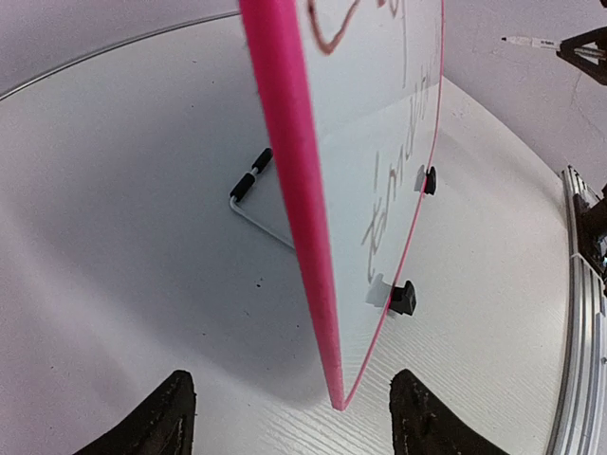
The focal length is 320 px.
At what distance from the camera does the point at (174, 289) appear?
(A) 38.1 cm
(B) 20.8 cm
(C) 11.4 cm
(B)
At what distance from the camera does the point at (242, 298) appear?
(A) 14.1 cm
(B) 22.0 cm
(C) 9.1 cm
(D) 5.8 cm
(B)
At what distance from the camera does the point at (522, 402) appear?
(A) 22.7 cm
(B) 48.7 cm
(A)
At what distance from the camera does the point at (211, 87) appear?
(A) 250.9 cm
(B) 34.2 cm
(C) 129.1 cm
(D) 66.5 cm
(B)
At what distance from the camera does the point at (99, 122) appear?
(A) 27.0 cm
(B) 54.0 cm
(A)
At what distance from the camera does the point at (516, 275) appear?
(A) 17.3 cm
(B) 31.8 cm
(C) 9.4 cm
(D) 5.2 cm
(B)
